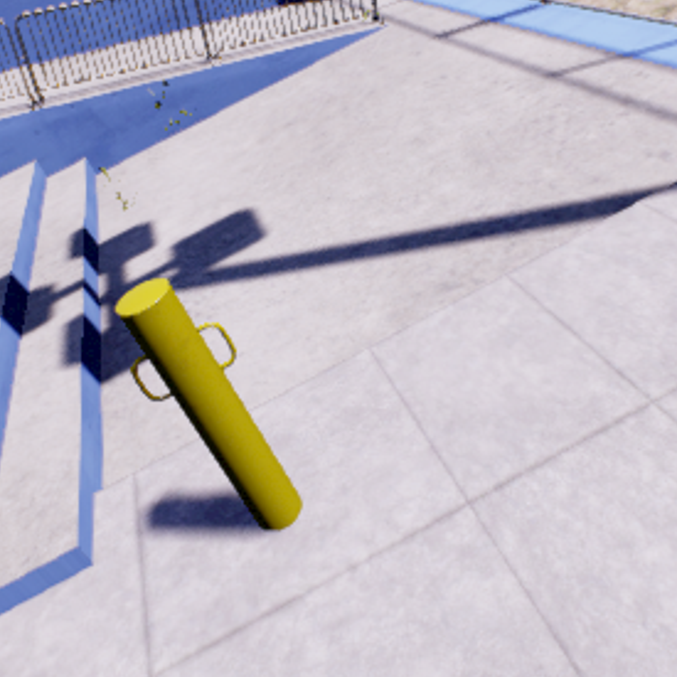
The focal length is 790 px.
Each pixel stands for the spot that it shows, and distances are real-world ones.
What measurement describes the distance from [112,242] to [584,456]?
209 inches

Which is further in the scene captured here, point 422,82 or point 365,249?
point 422,82

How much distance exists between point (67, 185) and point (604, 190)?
5961 mm

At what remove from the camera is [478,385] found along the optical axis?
11.8 ft

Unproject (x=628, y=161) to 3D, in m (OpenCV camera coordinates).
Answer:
(1.76, -1.10, 4.75)

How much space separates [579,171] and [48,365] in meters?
3.63

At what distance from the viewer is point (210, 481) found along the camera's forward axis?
382 centimetres

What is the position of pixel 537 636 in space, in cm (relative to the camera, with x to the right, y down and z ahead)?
(63, 92, 259)

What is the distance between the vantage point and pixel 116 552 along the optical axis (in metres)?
3.69

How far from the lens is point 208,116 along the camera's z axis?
922 cm

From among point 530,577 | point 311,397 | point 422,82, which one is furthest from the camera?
point 422,82

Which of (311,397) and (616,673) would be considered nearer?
(616,673)

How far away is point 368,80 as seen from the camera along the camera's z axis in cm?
796

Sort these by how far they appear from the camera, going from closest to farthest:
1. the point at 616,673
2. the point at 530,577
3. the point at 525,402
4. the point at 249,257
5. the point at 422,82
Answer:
the point at 616,673 < the point at 530,577 < the point at 525,402 < the point at 249,257 < the point at 422,82

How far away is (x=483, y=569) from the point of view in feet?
9.36

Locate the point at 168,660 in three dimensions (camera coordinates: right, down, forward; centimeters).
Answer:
(-65, 121, 310)

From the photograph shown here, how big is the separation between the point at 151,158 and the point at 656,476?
7262 mm

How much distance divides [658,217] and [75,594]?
10.9ft

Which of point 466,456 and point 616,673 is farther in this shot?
point 466,456

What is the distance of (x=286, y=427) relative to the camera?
3.90 metres

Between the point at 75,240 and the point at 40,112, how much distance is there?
8.70 feet

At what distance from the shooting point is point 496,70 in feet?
22.2

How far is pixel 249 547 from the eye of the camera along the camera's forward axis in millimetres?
3381
